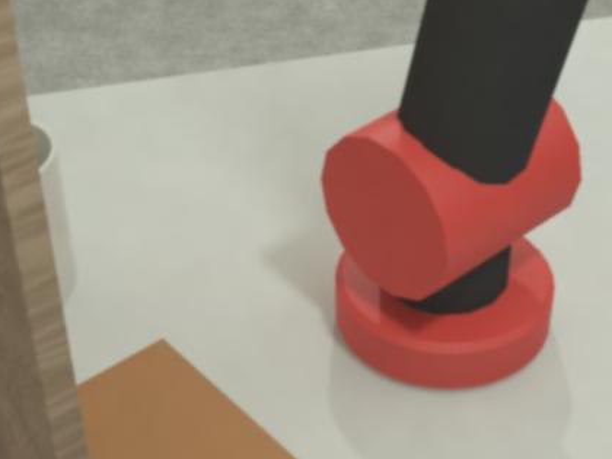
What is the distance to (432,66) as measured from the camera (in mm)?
645

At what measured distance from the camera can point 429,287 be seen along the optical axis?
0.698 m

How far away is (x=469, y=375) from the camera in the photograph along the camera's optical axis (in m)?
0.737

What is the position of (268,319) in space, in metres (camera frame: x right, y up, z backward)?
(-0.022, -0.054, -0.795)

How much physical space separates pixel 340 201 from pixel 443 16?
0.142m

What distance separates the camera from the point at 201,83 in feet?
3.287

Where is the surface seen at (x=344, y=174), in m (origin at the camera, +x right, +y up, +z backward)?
(0.021, 0.030, -0.713)

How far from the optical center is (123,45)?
2748 millimetres

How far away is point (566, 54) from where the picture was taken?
2.090 feet

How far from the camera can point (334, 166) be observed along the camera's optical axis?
0.717 meters

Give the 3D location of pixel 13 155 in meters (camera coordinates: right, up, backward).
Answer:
(-0.096, 0.025, -0.434)

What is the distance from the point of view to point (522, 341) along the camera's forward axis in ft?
2.425

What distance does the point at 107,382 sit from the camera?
692 mm
